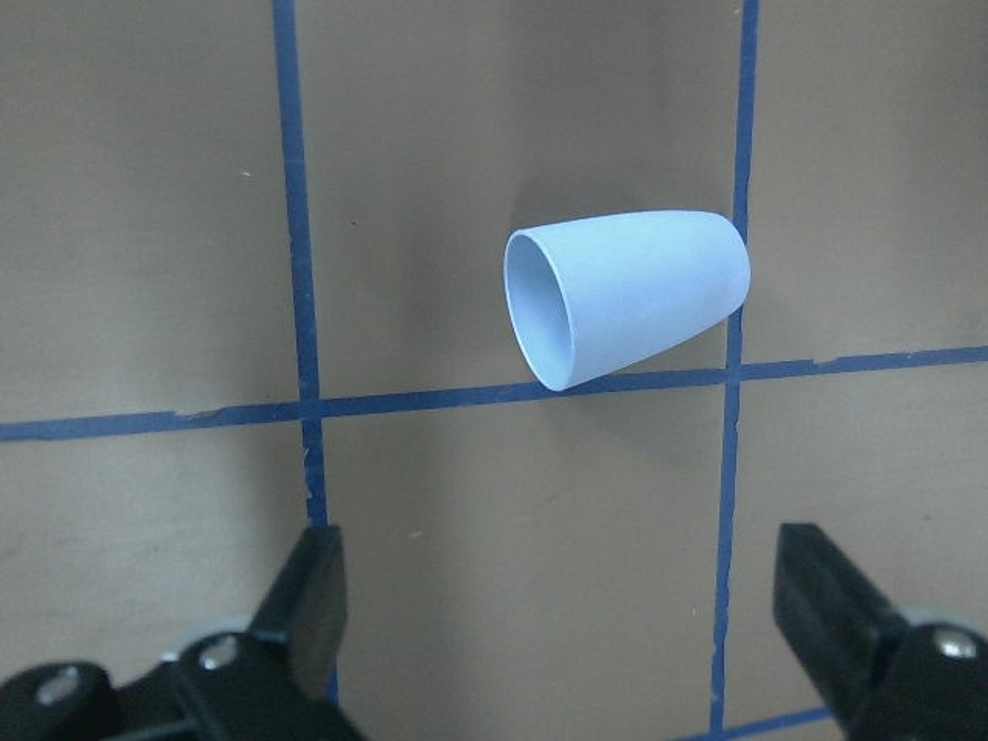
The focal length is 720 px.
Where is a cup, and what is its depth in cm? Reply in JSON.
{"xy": [605, 292], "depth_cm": 31.8}
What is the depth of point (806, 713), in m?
0.489
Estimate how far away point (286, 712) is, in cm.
8.1
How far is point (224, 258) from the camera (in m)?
0.345
